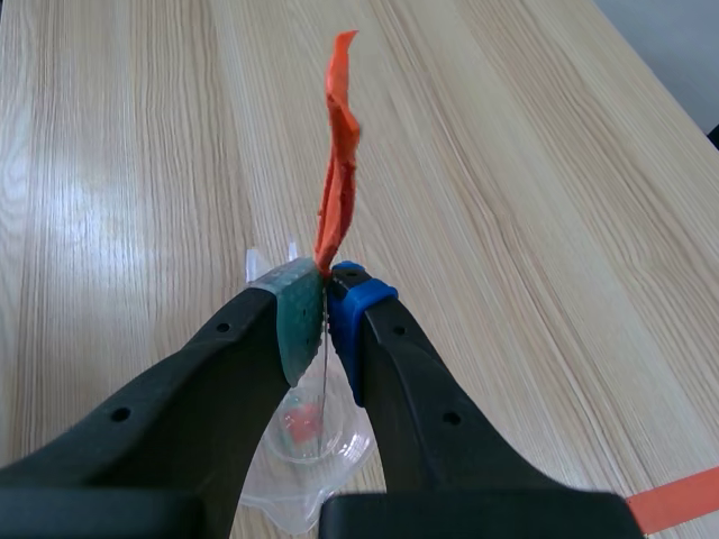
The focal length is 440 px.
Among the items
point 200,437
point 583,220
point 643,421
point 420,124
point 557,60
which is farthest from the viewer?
point 557,60

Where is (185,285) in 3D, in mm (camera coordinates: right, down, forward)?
(-130, 13, 316)

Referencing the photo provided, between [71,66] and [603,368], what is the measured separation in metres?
0.531

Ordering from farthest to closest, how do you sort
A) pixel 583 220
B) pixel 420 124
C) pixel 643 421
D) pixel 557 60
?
pixel 557 60 → pixel 420 124 → pixel 583 220 → pixel 643 421

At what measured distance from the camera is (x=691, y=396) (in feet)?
0.937

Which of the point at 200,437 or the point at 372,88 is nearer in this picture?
the point at 200,437

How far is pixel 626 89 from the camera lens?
419 mm

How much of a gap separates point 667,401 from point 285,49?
43.9cm

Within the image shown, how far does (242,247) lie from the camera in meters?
0.331

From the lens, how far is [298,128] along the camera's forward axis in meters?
0.387

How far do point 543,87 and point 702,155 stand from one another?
15.1 centimetres

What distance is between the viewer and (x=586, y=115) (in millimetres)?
402

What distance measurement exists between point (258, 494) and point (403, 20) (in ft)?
1.492

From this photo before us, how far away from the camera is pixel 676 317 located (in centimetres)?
31.1

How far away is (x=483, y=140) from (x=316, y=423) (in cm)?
27.2

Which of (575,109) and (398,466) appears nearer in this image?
(398,466)

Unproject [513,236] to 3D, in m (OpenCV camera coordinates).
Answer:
(0.114, -0.024, 0.341)

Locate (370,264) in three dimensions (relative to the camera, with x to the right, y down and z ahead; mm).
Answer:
(3, -2, 327)

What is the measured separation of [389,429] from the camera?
3.23 inches

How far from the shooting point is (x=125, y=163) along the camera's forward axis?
1.203ft

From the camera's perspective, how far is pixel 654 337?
0.999ft

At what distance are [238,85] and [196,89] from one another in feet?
0.130

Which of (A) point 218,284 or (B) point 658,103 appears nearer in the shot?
(A) point 218,284
